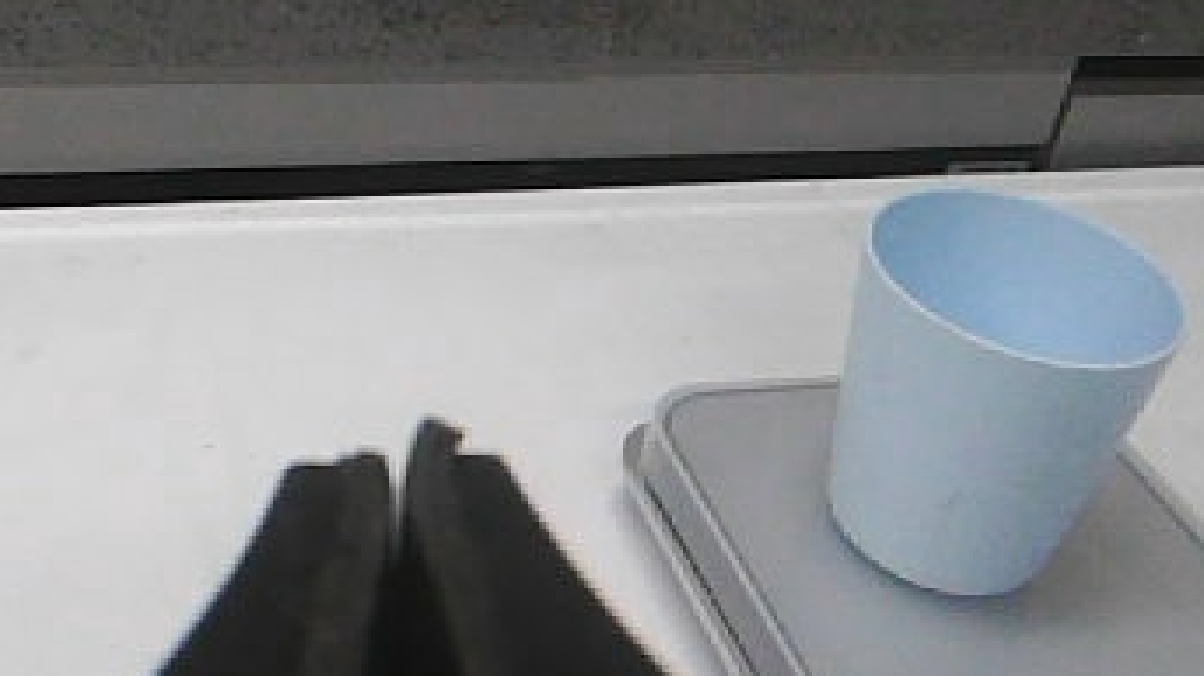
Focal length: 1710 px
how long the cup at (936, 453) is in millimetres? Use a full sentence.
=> The actual length of the cup at (936, 453) is close to 101 mm.
